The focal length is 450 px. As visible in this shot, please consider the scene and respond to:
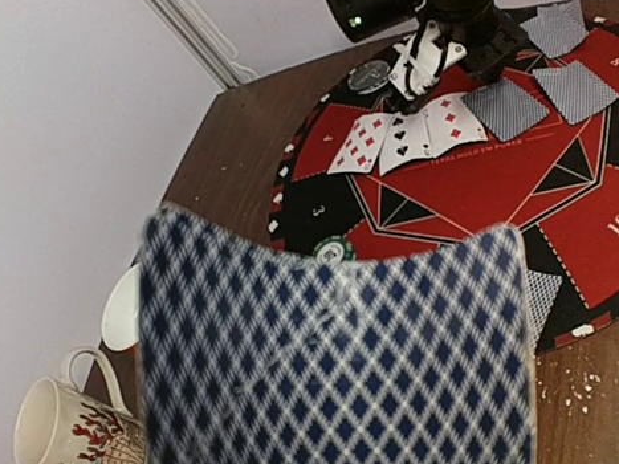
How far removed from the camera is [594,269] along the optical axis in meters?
0.28

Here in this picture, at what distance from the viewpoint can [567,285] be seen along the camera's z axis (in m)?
0.29

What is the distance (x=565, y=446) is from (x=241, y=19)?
0.78 metres

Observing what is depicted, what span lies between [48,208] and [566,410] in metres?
0.64

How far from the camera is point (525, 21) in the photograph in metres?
0.47

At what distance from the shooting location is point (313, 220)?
47.5 centimetres

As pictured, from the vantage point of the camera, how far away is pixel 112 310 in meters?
0.51

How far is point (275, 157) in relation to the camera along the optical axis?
0.59 m

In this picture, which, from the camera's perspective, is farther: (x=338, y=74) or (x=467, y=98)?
(x=338, y=74)

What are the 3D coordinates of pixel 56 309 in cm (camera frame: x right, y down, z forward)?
(-35.1, 10.0, 54.3)

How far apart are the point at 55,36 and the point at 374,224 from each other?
1.819 feet

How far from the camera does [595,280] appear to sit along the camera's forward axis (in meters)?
0.28

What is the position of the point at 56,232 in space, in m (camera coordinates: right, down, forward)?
(-0.355, -0.005, 0.559)

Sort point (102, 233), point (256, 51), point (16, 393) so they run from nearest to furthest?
point (16, 393)
point (102, 233)
point (256, 51)

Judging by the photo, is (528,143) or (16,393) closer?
(528,143)

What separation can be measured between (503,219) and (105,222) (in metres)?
0.54

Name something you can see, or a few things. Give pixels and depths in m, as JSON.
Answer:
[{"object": "deck", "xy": [541, 301], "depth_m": 0.294}]

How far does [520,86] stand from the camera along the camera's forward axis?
1.402 ft
